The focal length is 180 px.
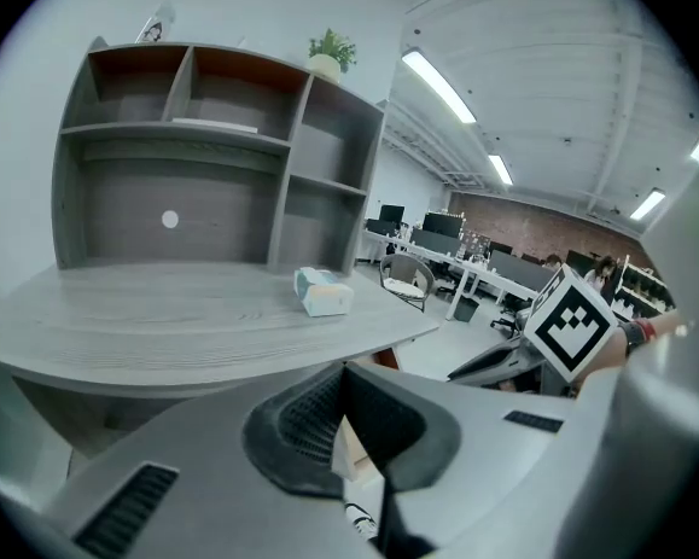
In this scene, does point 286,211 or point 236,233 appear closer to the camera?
point 236,233

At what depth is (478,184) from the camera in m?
3.828

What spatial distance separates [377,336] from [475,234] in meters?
2.423

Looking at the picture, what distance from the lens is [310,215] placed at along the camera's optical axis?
1.908ft

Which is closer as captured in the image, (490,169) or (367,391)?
(367,391)

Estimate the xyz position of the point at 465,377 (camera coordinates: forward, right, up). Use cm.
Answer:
(18.5, 13.9, -11.7)

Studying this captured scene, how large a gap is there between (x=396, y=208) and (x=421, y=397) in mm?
3368

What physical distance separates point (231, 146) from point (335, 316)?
0.509m

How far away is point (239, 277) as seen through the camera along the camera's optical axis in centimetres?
40.3

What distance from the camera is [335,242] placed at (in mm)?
656

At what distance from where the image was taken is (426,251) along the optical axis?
2415 mm

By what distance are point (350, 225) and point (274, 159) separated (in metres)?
0.311

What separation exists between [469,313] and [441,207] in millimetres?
3749

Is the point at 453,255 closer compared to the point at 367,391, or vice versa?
the point at 367,391

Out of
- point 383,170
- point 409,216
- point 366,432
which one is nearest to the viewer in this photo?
point 366,432

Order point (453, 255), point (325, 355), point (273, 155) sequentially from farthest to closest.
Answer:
point (453, 255) → point (273, 155) → point (325, 355)

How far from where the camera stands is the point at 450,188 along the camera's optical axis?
4601 millimetres

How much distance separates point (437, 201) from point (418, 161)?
1.381 metres

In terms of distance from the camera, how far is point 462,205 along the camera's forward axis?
4410 millimetres

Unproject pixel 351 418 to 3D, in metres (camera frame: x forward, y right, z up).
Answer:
(0.096, 0.002, -0.084)

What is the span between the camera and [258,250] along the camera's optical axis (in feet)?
1.738

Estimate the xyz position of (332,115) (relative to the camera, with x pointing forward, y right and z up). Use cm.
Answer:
(47.0, -4.8, 53.6)

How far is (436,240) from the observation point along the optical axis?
2351 millimetres
